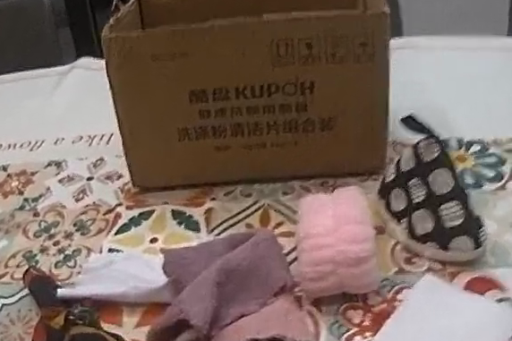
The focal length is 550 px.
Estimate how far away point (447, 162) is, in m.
0.385
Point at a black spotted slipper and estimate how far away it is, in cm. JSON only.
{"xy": [431, 201], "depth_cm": 39.5}
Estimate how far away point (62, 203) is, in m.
0.498
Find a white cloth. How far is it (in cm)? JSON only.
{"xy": [123, 277], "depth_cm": 39.4}
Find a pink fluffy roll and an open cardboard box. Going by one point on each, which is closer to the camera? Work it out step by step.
Pink fluffy roll: at (335, 243), depth ≈ 35.7 cm
Open cardboard box: at (252, 89), depth ≈ 44.0 cm
Comparison: 35.7 < 44.0
Answer: pink fluffy roll
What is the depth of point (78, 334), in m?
0.304
